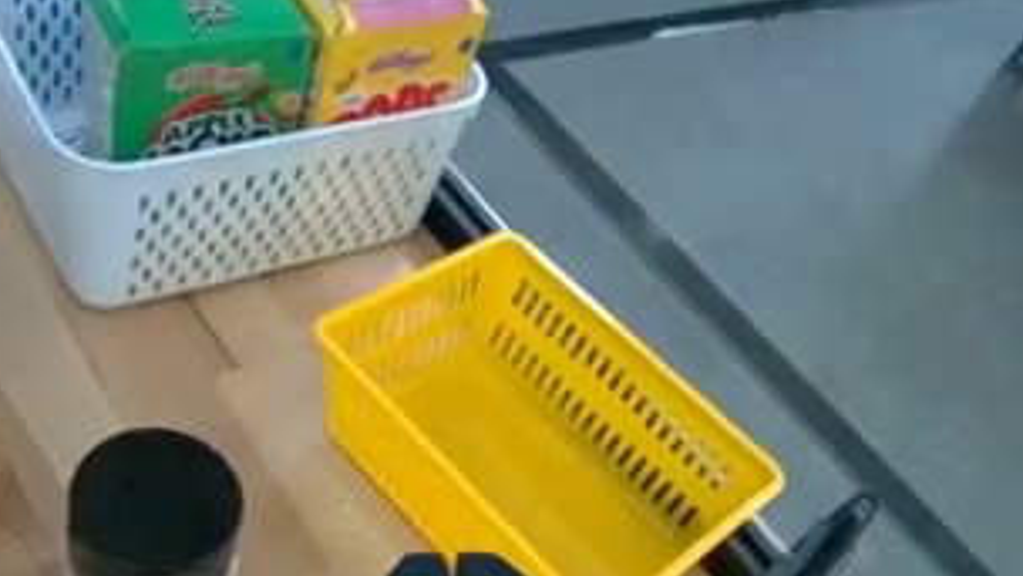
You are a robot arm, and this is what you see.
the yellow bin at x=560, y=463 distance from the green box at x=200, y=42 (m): 0.22
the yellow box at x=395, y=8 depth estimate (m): 0.41
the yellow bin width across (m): 0.16
